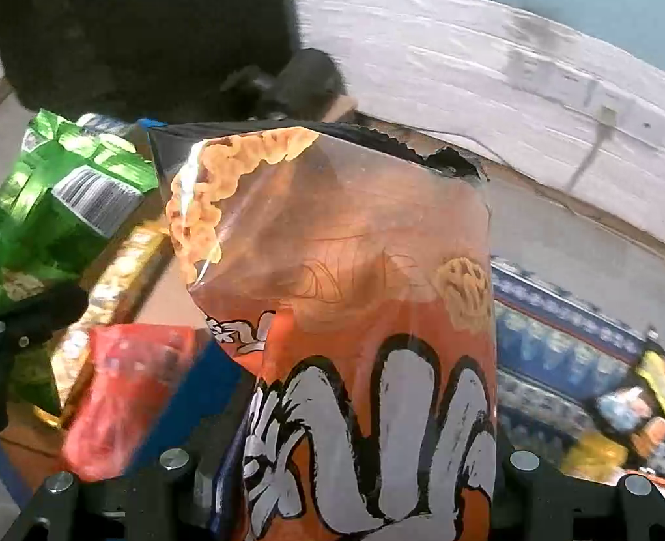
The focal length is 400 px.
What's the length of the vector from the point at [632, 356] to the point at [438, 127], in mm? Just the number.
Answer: 740
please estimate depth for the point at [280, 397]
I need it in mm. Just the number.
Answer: 73
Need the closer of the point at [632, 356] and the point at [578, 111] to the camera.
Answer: point at [632, 356]
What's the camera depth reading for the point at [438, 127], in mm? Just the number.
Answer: 886
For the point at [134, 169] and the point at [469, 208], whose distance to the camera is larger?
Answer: point at [134, 169]
